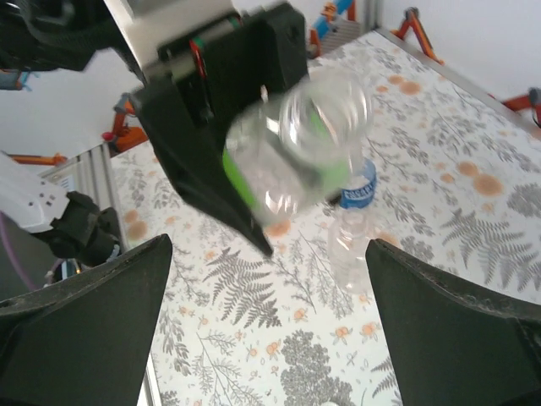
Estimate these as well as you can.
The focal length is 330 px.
Measure the straight-line distance from the blue-labelled bottle at pixel 359,194 to the spot at 219,175.
0.287 meters.
How far is the blue-labelled bottle at pixel 359,194 from me, looking through this camera?
0.436 meters.
How far is the spot at 274,167 away from the spot at 456,194?
0.458 meters.
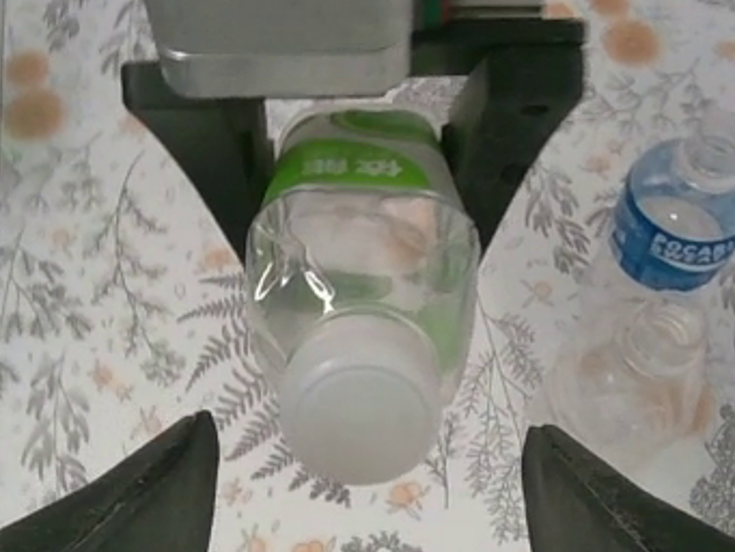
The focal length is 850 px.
Measure the straight-line distance from the spot at 384,428 to the spot at 684,31.
0.526 meters.
How far is the spot at 384,428 from me, looking through this camera?
0.168 meters.
How far is the spot at 128,3 away from the spot at 399,341?
0.516 meters.
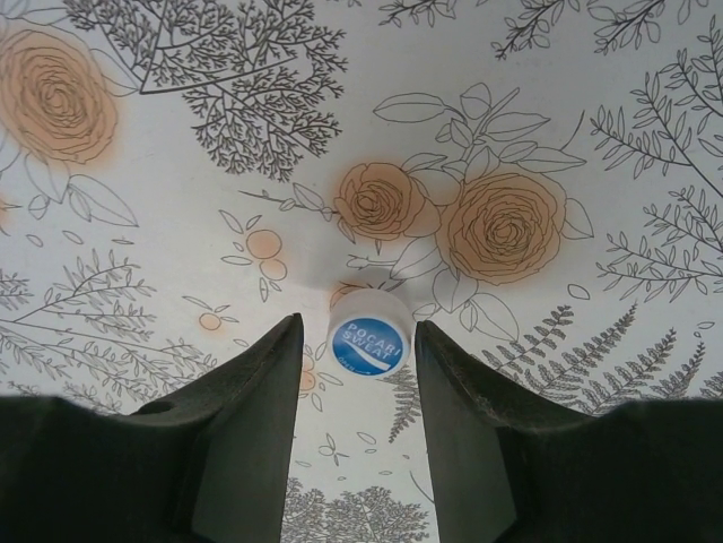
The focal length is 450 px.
Measure the straight-line distance from the spot at 244,153 to the blue-topped cap at pixel 367,339.
0.071 meters.
How far is the blue-topped cap at pixel 367,339 from me, looking through this camera?
0.145 meters.
How far is the spot at 626,66 away from the spot at 529,163?
0.034 meters.
